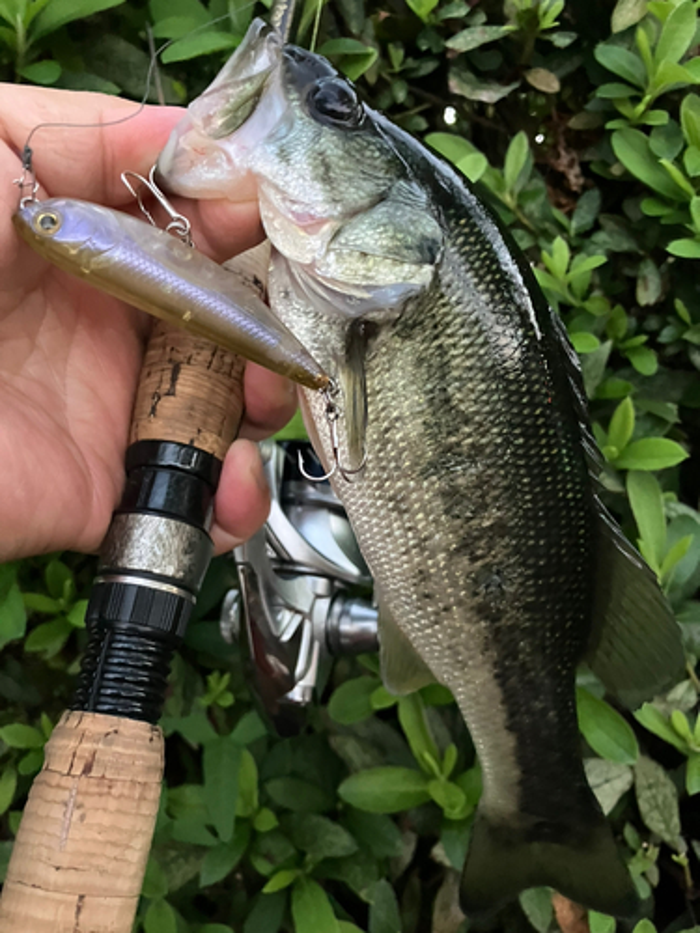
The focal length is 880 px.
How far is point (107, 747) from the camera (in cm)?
15.9
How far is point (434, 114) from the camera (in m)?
0.30
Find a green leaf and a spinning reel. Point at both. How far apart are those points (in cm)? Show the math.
Green leaf: pixel (221, 782), depth ≈ 23.8 cm
Spinning reel: pixel (299, 588), depth ≈ 24.8 cm
Gap across the image ≈ 5.5 cm
Depth gap = 24.8 - 23.8 = 1.0 cm
Total distance = √(gap across the image² + depth gap²) = √(5.5² + 1.0²) = 5.6 cm
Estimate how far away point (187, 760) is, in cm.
27.8
